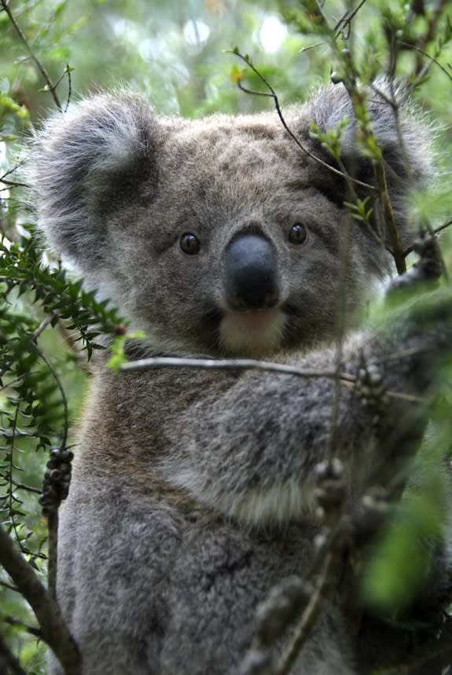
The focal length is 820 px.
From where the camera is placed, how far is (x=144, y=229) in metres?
3.77

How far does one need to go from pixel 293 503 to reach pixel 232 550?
0.36m

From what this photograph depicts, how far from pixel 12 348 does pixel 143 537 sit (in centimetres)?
90

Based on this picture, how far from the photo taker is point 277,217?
3564mm

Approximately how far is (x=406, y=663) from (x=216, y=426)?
112 cm

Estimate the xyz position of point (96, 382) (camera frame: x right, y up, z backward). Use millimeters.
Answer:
(-644, -222, -4051)

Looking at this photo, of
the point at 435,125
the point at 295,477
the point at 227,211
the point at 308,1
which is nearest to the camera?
the point at 308,1

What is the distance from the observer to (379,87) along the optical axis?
361 centimetres

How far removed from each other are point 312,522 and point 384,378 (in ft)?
3.14

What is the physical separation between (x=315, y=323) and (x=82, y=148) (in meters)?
1.44

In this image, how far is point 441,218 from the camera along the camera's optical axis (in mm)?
3670

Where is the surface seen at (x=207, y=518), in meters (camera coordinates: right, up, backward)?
(-0.08, -0.73, -3.28)

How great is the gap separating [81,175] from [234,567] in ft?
6.74

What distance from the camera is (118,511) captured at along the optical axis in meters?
3.34

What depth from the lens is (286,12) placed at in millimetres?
2834

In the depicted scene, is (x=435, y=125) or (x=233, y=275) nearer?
(x=233, y=275)

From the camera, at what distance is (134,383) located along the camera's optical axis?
3711mm

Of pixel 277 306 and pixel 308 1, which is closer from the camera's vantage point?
pixel 308 1

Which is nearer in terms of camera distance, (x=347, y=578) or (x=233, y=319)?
(x=347, y=578)

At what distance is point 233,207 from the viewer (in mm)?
3547

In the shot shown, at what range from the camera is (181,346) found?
3.73m

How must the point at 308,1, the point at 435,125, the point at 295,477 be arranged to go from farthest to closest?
the point at 435,125
the point at 295,477
the point at 308,1

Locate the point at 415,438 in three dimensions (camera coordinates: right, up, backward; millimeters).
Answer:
(536, -287, -2307)
